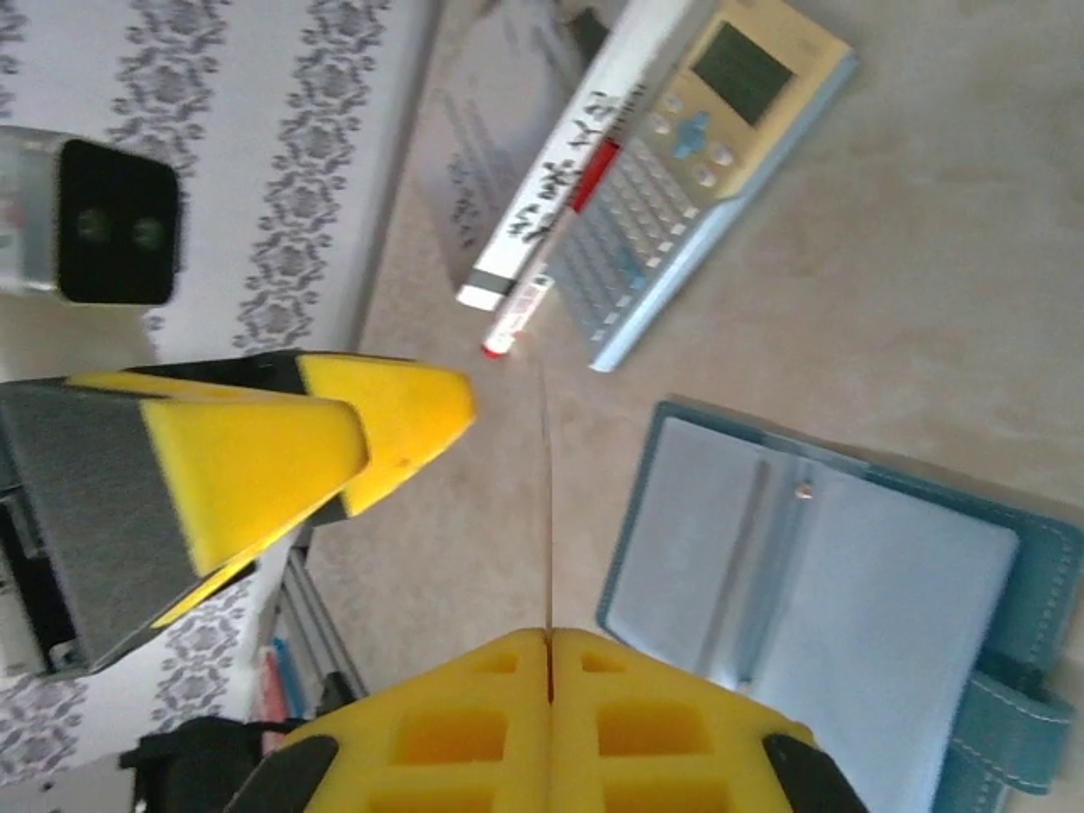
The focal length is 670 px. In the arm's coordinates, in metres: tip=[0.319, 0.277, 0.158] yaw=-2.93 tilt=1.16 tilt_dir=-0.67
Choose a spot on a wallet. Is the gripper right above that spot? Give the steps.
Wallet: pixel (886, 605)
Where the gripper would land: (985, 652)
Error right in the image ≈ -0.024 m
Error up in the image ≈ 0.012 m
Image right, in the arm's axes = (cos(yaw), sin(yaw)) = (cos(-2.93), sin(-2.93)) = (-0.978, -0.210)
Image up, in the arm's axes = (-sin(yaw), cos(yaw)) = (0.210, -0.978)
Move = error right × image right + error up × image up = -0.024 × (-0.978, -0.210) + 0.012 × (0.210, -0.978) = (0.026, -0.007) m
Target = tip + move = (0.319, 0.277) + (0.026, -0.007) = (0.345, 0.270) m
Length of the move = √(0.026² + (-0.007)²) = 0.027 m
Lined up (within 0.02 m)? 0.027 ≥ 0.02, so no
